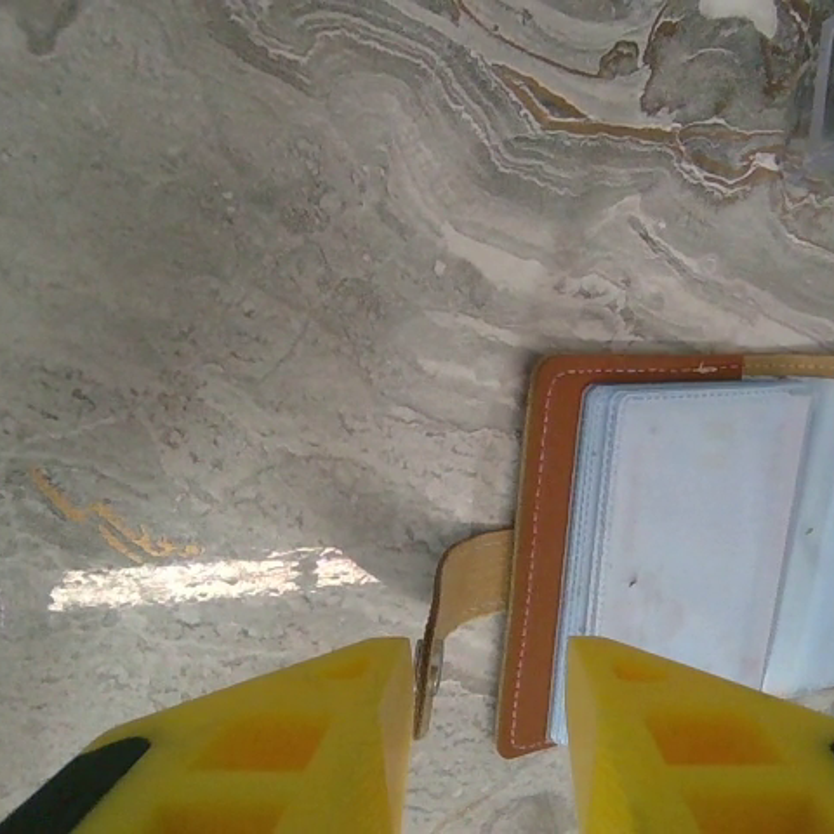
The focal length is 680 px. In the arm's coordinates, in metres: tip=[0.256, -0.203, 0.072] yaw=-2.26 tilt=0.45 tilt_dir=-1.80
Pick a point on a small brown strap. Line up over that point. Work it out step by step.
Small brown strap: pixel (475, 591)
Where the gripper would land: (378, 517)
Gap right in the picture ≈ 0.021 m
Gap up in the picture ≈ -0.020 m
Picture right, in the arm's axes = (cos(yaw), sin(yaw)) = (cos(-2.26), sin(-2.26)) = (-0.636, -0.772)
Picture up, in the arm's axes = (-sin(yaw), cos(yaw)) = (0.772, -0.636)
Move = gap right · picture right + gap up · picture up = 0.021 · (-0.636, -0.772) + (-0.020) · (0.772, -0.636) = (-0.029, -0.003) m
Target = tip + move = (0.256, -0.203) + (-0.029, -0.003) = (0.227, -0.206) m
Length of the move = √((-0.029)² + (-0.003)²) = 0.029 m
Already lined up (within 0.02 m)? 0.029 ≥ 0.02, so no
